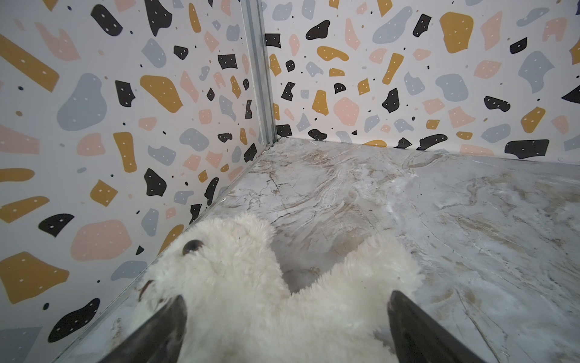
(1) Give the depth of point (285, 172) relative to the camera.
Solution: 39.7 cm
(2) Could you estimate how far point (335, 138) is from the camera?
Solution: 51.3 cm
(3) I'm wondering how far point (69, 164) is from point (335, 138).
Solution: 47.3 cm
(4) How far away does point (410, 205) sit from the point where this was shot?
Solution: 29.7 cm
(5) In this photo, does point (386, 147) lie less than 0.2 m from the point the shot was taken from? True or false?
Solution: false
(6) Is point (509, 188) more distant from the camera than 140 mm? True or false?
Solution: true
